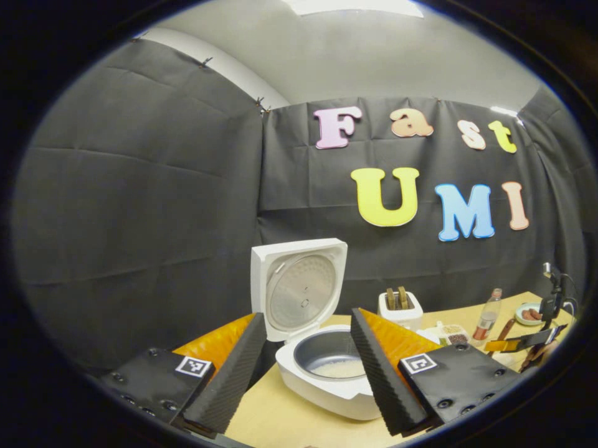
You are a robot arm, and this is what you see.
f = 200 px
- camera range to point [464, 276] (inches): 30.1
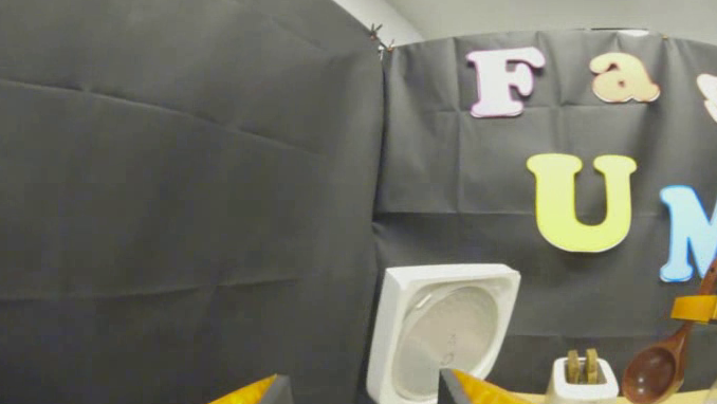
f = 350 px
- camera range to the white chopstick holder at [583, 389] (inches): 17.9
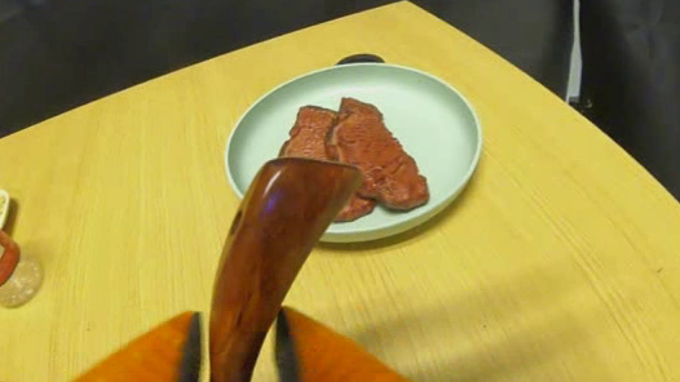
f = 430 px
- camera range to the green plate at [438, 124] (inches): 12.4
